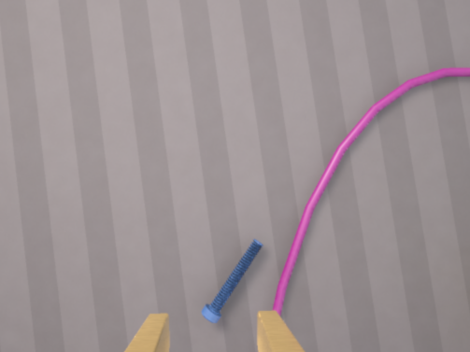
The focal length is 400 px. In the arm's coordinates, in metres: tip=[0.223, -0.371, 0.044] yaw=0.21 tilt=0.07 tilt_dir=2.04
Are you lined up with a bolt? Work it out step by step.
Bolt: pixel (231, 283)
Where the gripper would land: (215, 273)
Gap right in the image ≈ 0.008 m
Gap up in the image ≈ -0.003 m
Image right, in the arm's axes = (cos(yaw), sin(yaw)) = (cos(0.21), sin(0.21)) = (0.978, 0.208)
Image up, in the arm's axes = (-sin(yaw), cos(yaw)) = (-0.208, 0.978)
Move = gap right × image right + gap up × image up = 0.008 × (0.978, 0.208) + (-0.003) × (-0.208, 0.978) = (0.008, -0.001) m
Target = tip + move = (0.223, -0.371) + (0.008, -0.001) = (0.231, -0.372) m
Distance to move = √(0.008² + (-0.001)²) = 0.008 m
Lined up (within 0.02 m)? 0.008 < 0.02, so yes
